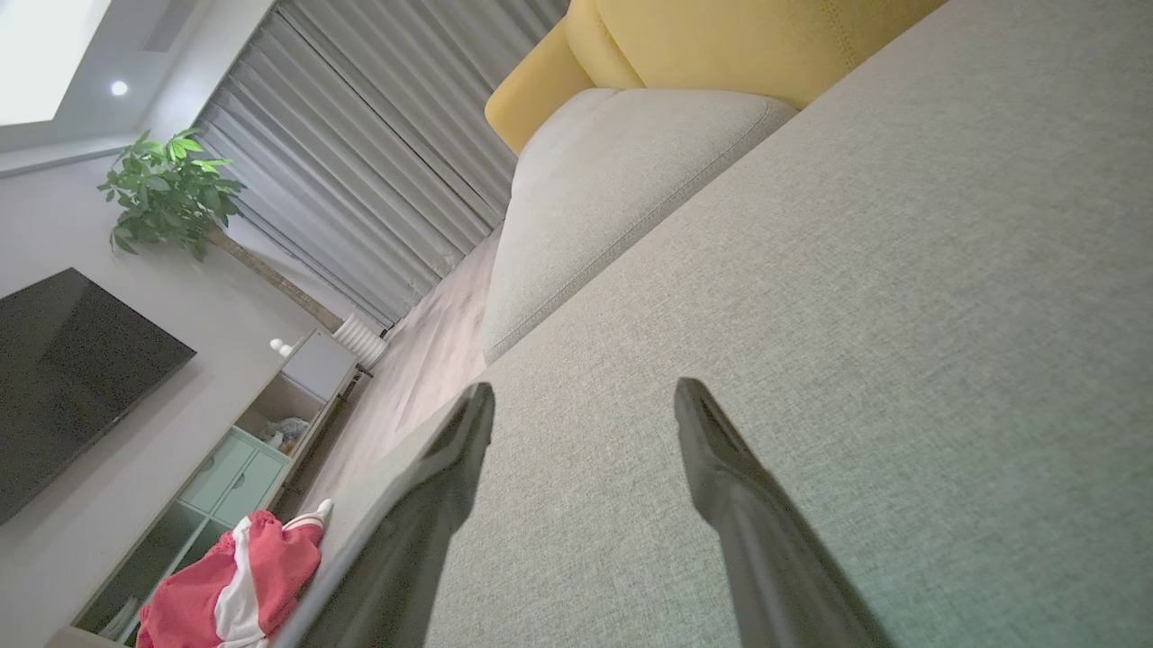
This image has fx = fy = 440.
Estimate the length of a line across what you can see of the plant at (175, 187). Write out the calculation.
Real size ≈ 84.2 cm
Edge pixels: (127, 252), (204, 150)
Apparent size = √((204 − 127)² + (252 − 150)²) = 128 px
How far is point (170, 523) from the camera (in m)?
1.882
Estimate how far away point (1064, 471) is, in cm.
11.7
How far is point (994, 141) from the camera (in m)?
0.200
